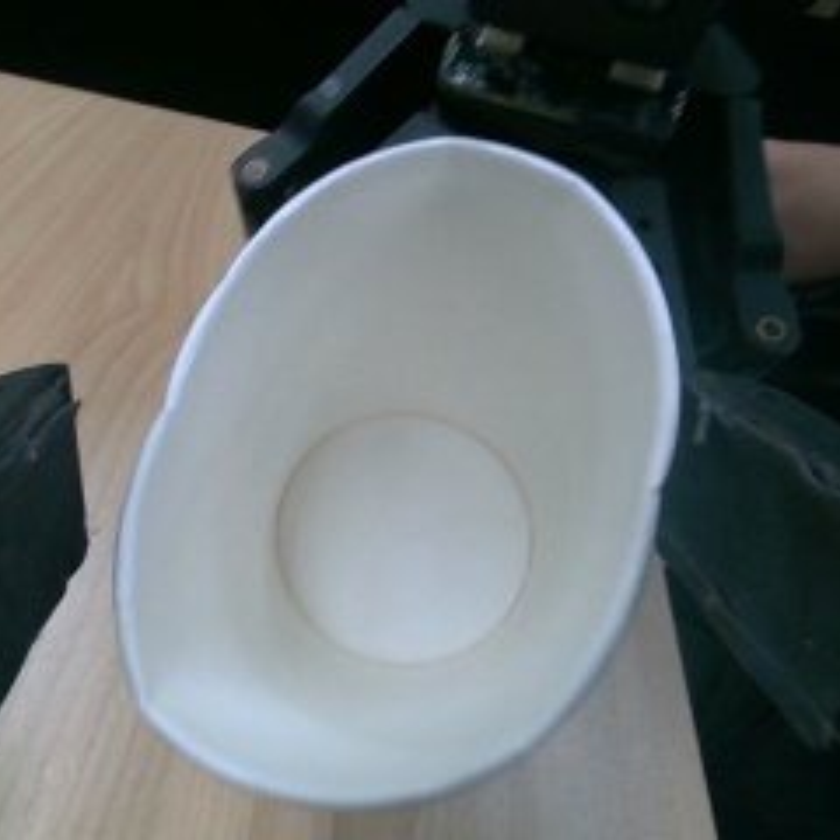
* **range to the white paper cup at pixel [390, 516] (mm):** 136
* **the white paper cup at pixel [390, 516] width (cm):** 7.0
